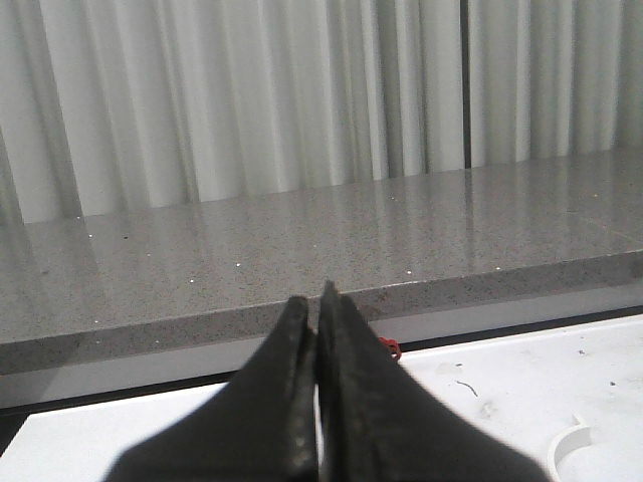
Along the viewing direction, how far away is the spot at x=289, y=294 in cm? Reply in plain English. Depth: 62.6 cm.
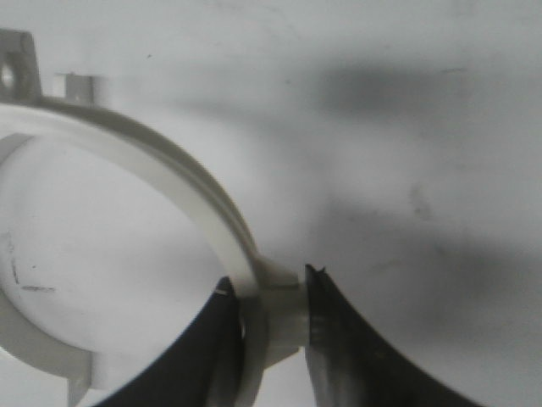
Along the viewing direction, how far away is the spot at x=84, y=376 in cm? Reply in plain English. Depth: 19.3 cm.
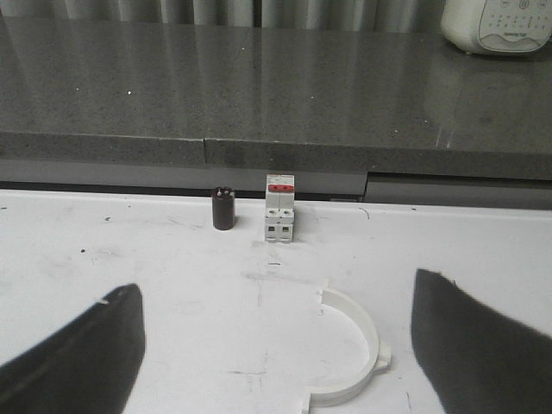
Along the viewing direction, how far away is the spot at x=29, y=21 in cm? Reply in plain English. Depth: 106.6 cm.
